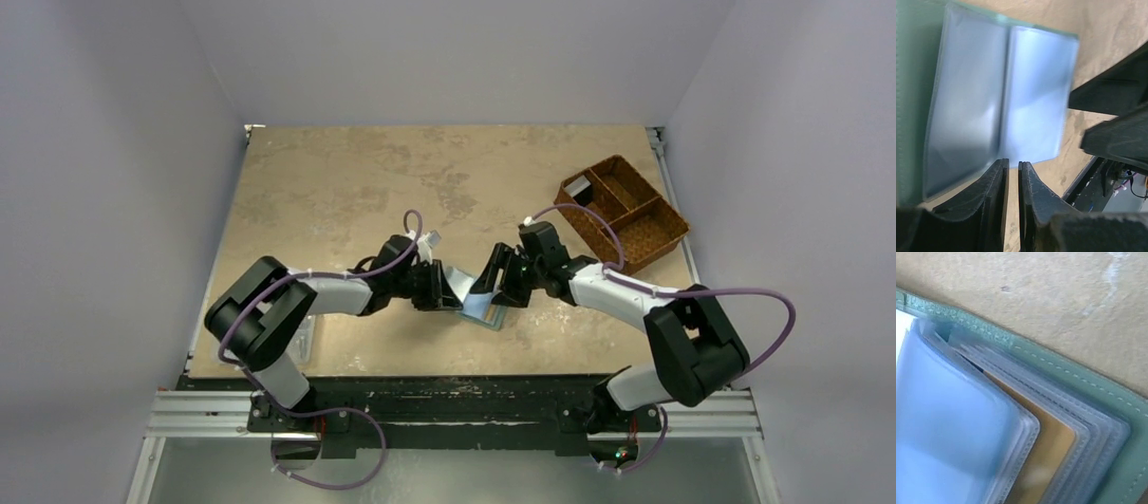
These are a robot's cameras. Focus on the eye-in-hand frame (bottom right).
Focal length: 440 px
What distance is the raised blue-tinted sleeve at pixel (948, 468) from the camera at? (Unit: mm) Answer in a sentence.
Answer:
Along the camera's viewing axis, the raised blue-tinted sleeve at pixel (948, 468) is 153 mm out.
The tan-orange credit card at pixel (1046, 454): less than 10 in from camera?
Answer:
yes
